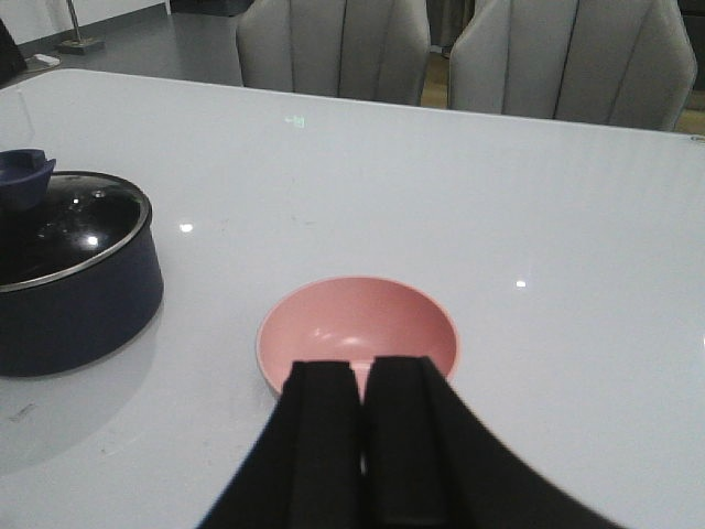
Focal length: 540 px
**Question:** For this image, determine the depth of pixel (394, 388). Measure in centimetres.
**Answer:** approximately 9.7 cm

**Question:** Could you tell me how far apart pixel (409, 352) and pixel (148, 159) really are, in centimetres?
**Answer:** approximately 49.4 cm

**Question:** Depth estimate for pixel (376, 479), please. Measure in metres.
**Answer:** approximately 0.075 m

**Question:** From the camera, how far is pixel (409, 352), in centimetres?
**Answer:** approximately 39.5 cm

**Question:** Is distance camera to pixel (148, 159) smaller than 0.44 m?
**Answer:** no

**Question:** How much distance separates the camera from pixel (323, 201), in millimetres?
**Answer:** approximately 631 mm

